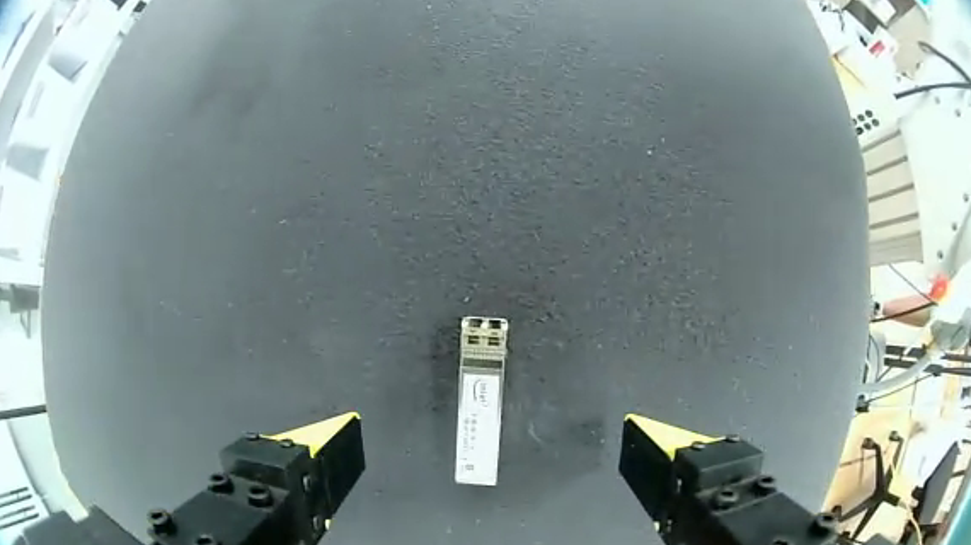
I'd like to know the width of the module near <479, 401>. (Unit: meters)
0.014m
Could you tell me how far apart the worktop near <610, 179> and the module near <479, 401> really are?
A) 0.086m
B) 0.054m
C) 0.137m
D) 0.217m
A
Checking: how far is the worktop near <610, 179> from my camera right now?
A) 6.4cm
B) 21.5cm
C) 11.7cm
C
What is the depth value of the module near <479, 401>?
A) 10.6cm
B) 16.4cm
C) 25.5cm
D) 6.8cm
A
